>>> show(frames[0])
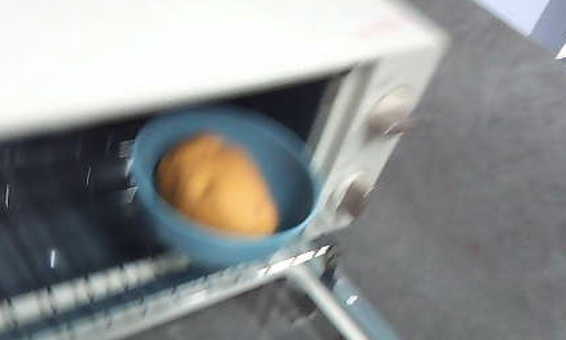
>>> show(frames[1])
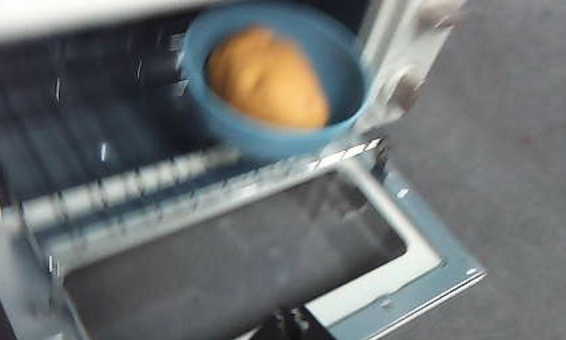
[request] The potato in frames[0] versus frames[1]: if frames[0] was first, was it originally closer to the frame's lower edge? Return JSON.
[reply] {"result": "yes"}
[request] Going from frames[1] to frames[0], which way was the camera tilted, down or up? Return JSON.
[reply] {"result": "up"}
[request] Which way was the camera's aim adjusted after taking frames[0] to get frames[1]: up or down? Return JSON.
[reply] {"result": "down"}
